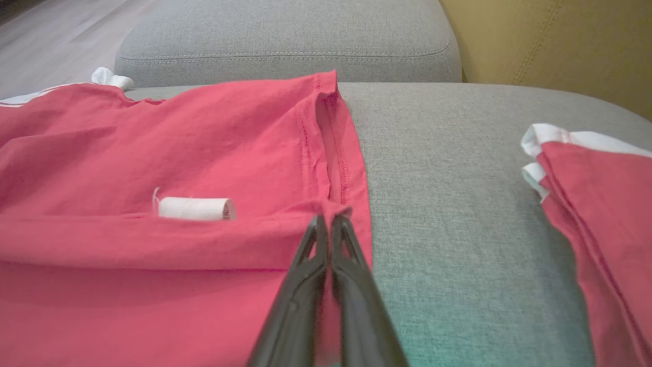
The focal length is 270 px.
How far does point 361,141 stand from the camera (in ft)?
0.639

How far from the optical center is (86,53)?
4.041ft

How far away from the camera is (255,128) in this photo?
189mm

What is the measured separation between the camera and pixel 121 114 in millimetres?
208

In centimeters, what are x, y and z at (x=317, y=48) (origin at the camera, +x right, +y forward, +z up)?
(-1.1, 38.3, 18.3)

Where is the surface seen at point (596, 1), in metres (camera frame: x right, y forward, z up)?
(0.287, 0.284, 0.194)

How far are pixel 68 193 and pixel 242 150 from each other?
0.101m

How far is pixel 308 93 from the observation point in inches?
8.12

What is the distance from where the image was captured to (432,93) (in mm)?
253

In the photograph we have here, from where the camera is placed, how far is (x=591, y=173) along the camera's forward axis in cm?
12.1

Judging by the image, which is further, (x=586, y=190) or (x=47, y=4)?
(x=47, y=4)

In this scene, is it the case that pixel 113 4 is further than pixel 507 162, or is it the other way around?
pixel 113 4

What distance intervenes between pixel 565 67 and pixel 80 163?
1.638 feet

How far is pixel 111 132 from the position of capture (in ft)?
0.619

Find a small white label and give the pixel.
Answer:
(194,208)

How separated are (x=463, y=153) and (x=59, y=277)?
23.5cm

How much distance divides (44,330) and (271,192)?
0.116m
